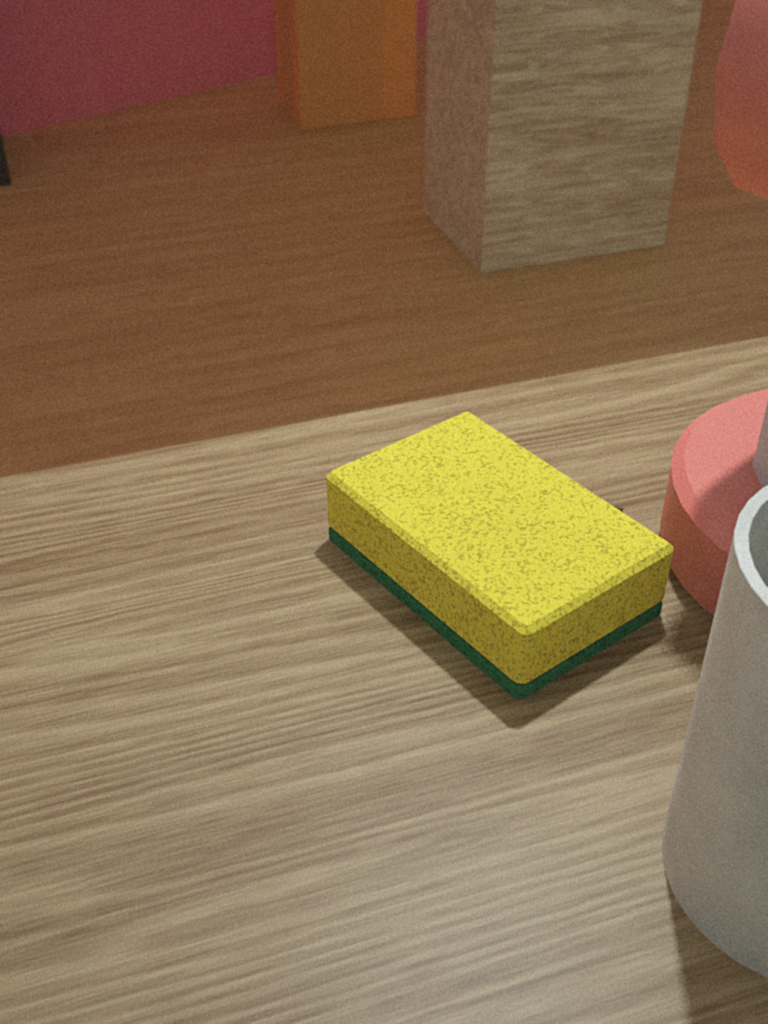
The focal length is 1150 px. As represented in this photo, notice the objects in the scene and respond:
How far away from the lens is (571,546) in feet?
1.217

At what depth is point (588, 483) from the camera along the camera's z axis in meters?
0.450

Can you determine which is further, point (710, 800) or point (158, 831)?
point (158, 831)

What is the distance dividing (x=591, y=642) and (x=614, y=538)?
3.5 centimetres

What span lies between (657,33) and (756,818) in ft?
7.198

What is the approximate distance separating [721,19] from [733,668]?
4.155m

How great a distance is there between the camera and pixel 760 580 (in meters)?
0.241

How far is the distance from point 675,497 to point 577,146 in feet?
6.624

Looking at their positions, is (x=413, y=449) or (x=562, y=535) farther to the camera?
(x=413, y=449)

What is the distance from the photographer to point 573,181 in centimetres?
230.6

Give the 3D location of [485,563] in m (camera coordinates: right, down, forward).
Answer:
(0.032, 0.016, 0.364)

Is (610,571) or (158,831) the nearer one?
(158,831)

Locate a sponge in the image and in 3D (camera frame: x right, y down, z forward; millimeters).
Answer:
[497,550], at (36, 12, 369)

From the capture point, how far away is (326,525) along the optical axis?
0.429m

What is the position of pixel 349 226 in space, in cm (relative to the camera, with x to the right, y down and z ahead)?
(-7.7, -63.5, 255.6)

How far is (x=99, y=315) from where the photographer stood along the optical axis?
222.8cm

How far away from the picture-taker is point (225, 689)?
363 mm

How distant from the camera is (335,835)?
0.319 m
